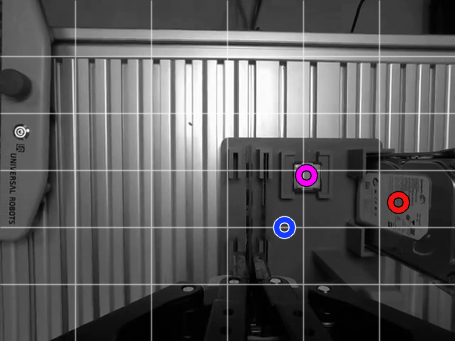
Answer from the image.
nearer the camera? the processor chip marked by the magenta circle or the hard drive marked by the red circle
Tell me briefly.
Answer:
The hard drive, by the look of it.
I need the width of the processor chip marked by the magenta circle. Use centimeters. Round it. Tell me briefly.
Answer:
Maybe 3 centimeters.
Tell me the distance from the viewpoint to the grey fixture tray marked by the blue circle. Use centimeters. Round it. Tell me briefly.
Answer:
About 35 centimeters from the camera.
